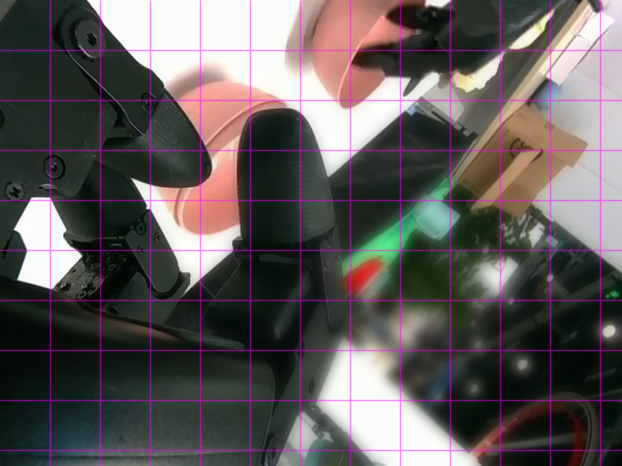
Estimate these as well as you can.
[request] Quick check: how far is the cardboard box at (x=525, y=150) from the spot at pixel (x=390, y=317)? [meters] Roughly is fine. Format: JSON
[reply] {"answer_m": 3.3}
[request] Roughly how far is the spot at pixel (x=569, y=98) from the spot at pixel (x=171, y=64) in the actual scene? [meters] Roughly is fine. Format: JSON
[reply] {"answer_m": 2.1}
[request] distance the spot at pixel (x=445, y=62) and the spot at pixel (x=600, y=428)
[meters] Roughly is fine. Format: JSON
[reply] {"answer_m": 3.7}
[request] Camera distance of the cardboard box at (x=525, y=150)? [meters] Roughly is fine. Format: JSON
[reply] {"answer_m": 2.0}
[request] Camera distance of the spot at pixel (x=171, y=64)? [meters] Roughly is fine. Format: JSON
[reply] {"answer_m": 0.3}
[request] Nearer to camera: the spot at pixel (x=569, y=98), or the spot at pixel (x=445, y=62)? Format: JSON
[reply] {"answer": "spot at pixel (x=445, y=62)"}
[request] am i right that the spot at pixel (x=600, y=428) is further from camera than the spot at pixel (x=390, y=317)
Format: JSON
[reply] {"answer": false}
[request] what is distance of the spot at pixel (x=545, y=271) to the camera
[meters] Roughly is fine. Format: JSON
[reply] {"answer_m": 5.0}
